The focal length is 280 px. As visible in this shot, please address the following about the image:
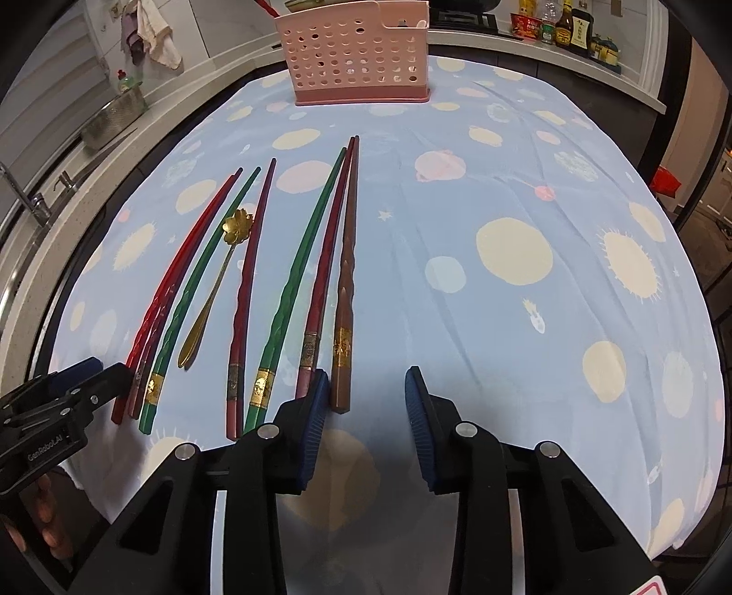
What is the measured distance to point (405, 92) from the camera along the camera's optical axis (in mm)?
275

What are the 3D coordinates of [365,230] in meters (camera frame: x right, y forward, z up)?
(-0.001, 0.173, 0.048)

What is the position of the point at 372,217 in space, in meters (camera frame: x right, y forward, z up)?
(0.003, 0.178, 0.059)

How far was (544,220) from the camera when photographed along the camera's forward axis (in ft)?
0.536

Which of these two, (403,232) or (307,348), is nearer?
(307,348)

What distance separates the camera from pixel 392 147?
0.220 m

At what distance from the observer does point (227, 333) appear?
0.489 feet

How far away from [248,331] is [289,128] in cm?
25.6

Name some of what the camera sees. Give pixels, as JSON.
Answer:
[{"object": "pink basket", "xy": [357, 55]}]

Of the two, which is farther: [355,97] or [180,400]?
[355,97]

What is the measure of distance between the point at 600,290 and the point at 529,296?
0.057m

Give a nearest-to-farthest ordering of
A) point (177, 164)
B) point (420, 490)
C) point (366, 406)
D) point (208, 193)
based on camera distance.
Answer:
point (420, 490) → point (366, 406) → point (208, 193) → point (177, 164)

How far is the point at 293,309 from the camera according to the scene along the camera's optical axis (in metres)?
0.151

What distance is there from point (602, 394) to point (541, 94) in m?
0.483

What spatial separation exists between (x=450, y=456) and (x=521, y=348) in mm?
80

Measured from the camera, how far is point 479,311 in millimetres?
138

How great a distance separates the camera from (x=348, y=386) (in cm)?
12.7

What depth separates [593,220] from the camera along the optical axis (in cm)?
16.0
